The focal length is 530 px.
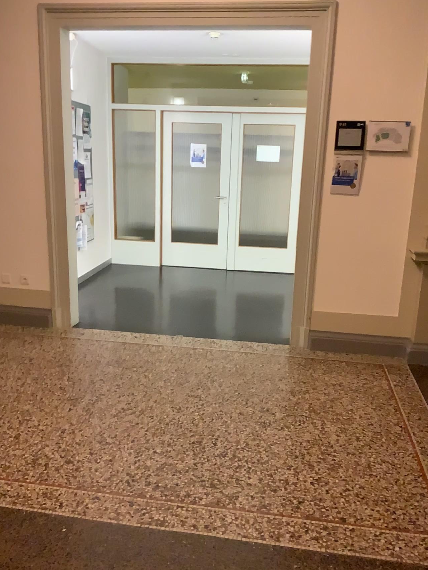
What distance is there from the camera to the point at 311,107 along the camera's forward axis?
3.95 metres

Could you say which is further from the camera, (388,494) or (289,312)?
(289,312)

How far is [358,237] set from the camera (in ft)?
13.6

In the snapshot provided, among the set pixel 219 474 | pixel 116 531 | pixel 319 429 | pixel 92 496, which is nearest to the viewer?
pixel 116 531

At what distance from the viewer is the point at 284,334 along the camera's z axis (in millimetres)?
4627

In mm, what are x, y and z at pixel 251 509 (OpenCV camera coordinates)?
(166, 985, 2334)

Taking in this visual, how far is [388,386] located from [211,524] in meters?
1.86

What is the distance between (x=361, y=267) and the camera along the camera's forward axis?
4.18 meters

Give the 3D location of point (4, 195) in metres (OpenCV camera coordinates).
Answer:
(-1.78, -0.76, 4.54)

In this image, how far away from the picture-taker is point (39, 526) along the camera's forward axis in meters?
2.20

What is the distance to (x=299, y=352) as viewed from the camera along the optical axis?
4264 millimetres

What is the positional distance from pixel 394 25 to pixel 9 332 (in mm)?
3821

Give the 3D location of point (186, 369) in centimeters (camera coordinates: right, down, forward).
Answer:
(-20, 62, 387)

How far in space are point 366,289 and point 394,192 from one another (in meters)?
0.78

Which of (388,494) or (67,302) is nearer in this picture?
(388,494)

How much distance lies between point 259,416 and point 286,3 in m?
2.91

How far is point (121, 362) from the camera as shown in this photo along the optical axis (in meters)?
3.96

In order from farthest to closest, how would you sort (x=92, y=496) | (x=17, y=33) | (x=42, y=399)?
1. (x=17, y=33)
2. (x=42, y=399)
3. (x=92, y=496)

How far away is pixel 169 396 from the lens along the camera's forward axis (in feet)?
11.2

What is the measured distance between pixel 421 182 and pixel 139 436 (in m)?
2.73

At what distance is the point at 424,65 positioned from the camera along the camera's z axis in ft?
12.4

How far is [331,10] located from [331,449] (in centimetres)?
301

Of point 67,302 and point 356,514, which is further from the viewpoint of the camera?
point 67,302
